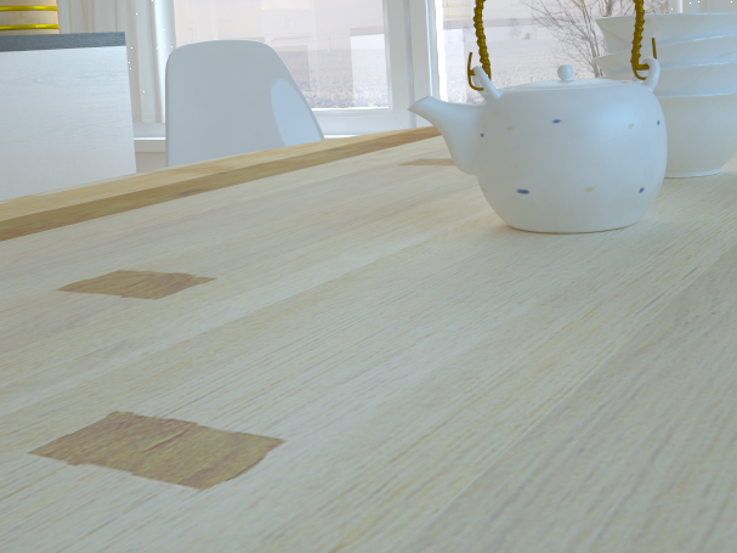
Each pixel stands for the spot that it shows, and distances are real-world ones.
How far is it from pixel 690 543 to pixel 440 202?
2.23 ft

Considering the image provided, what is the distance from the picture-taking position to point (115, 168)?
295 centimetres

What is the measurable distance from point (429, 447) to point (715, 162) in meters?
0.72

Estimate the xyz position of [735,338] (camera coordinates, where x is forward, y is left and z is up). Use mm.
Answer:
(521, -173, -28)

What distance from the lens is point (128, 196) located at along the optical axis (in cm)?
116

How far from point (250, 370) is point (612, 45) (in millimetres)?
665

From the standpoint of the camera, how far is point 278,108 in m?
2.17

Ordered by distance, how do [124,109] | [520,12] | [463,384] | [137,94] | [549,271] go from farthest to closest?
[137,94], [520,12], [124,109], [549,271], [463,384]

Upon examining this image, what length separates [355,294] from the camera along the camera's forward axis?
2.14 ft

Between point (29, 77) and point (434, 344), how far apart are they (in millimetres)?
2357

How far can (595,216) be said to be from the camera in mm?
786

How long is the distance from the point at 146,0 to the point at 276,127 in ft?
7.23

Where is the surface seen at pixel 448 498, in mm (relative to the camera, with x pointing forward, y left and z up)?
(365, -26, -72)

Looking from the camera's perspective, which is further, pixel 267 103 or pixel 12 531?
pixel 267 103

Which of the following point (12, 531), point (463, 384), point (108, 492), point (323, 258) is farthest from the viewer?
point (323, 258)

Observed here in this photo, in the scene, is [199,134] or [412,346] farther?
[199,134]

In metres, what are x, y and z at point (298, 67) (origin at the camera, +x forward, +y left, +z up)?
(4.00, 0.27, 0.79)

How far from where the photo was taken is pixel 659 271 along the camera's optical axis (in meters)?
0.67

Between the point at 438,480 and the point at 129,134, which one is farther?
the point at 129,134

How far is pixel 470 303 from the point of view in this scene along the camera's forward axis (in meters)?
0.62

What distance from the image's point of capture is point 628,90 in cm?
78

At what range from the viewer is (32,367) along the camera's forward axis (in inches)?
21.3

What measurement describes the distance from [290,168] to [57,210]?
339mm
